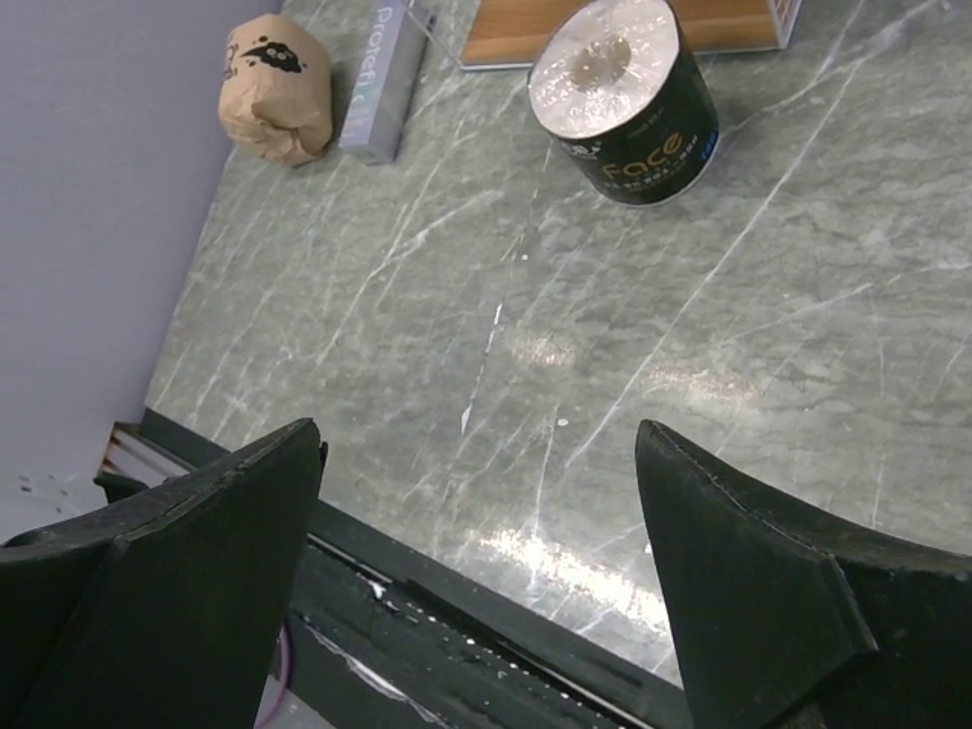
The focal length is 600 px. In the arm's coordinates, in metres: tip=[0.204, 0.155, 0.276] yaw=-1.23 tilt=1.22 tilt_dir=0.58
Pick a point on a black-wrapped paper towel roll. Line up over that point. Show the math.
Black-wrapped paper towel roll: at (618, 91)
Where the gripper would land: (732, 491)
Offset right in the picture ≈ -0.017 m
Offset up in the picture ≈ 0.229 m
Picture right, in the arm's axes = (cos(yaw), sin(yaw)) = (cos(-1.23), sin(-1.23)) = (0.334, -0.942)
Picture up, in the arm's axes = (-sin(yaw), cos(yaw)) = (0.942, 0.334)
Move = offset right · picture right + offset up · picture up = -0.017 · (0.334, -0.942) + 0.229 · (0.942, 0.334) = (0.210, 0.093) m
Goal = tip + move = (0.204, 0.155) + (0.210, 0.093) = (0.414, 0.248) m
Length of the move = √(0.210² + 0.093²) = 0.230 m
Lined up before moving (within 0.02 m)? 0.230 ≥ 0.02, so no
